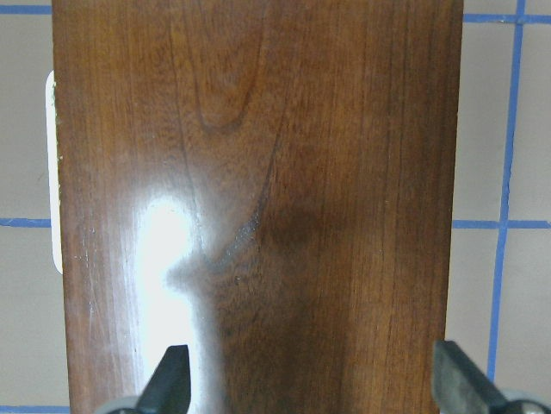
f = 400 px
Looking at this photo, would you say the spot at (195, 206) is nearer to the camera than the spot at (27, 78)?
(1) No
(2) Yes
(2)

How far from the camera would you say the spot at (22, 115) is?
(1) 26.8 cm
(2) 15.6 cm
(3) 46.1 cm
(3)

Identify whichever of the spot at (16, 96) and the spot at (331, 261) lies farther from the camera.
(1) the spot at (16, 96)
(2) the spot at (331, 261)
(1)

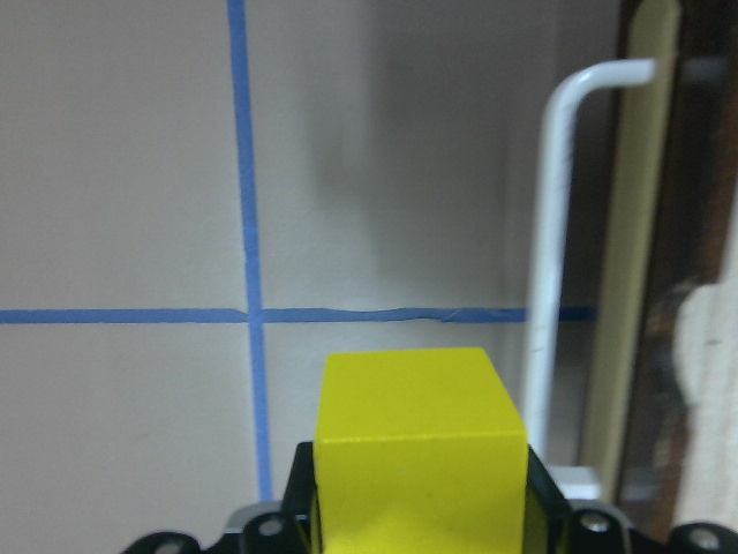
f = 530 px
Looking at this photo, would you say the spot at (234, 88) is nearer to the camera than the spot at (120, 446)?
(1) No
(2) Yes
(2)

How far from the camera would you say the spot at (459, 276) is?
(1) 9.8 cm
(2) 35.4 cm
(3) 18.6 cm
(2)

Identify whichever of the spot at (438, 36) and the spot at (98, 349) lies farther from the camera.
(1) the spot at (98, 349)
(2) the spot at (438, 36)
(1)

